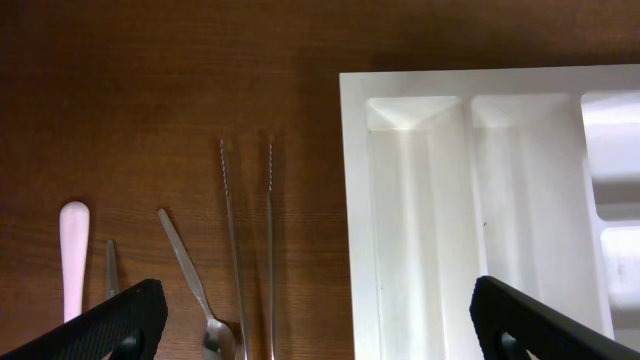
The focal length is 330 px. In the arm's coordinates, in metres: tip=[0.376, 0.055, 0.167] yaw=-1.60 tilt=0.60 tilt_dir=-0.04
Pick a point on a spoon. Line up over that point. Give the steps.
Spoon: at (218, 343)
Going straight down, the gripper lands at: (318, 251)
Offset right in the image ~ -0.079 m
Offset up in the image ~ -0.072 m
Image right, in the arm's axes = (cos(yaw), sin(yaw)) = (cos(-1.60), sin(-1.60)) = (-0.029, -1.000)
Image up, in the arm's axes = (-sin(yaw), cos(yaw)) = (1.000, -0.029)
Move = offset right * image right + offset up * image up = -0.079 * (-0.029, -1.000) + (-0.072) * (1.000, -0.029) = (-0.070, 0.081) m
New position = tip + move = (0.376, 0.055) + (-0.070, 0.081) = (0.306, 0.136) m
Length of the move = sqrt((-0.070)**2 + 0.081**2) = 0.107 m
Already lined up (within 0.02 m)? 0.107 >= 0.02, so no
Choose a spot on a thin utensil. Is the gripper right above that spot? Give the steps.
Thin utensil: at (227, 193)
Going straight down, the gripper lands at: (318, 251)
Offset right in the image ~ -0.076 m
Offset up in the image ~ 0.048 m
Image right, in the arm's axes = (cos(yaw), sin(yaw)) = (cos(-1.60), sin(-1.60)) = (-0.029, -1.000)
Image up, in the arm's axes = (-sin(yaw), cos(yaw)) = (1.000, -0.029)
Move = offset right * image right + offset up * image up = -0.076 * (-0.029, -1.000) + 0.048 * (1.000, -0.029) = (0.050, 0.075) m
New position = tip + move = (0.376, 0.055) + (0.050, 0.075) = (0.426, 0.130) m
Length of the move = sqrt(0.050**2 + 0.075**2) = 0.090 m
Lined up (within 0.02 m)? 0.090 >= 0.02, so no
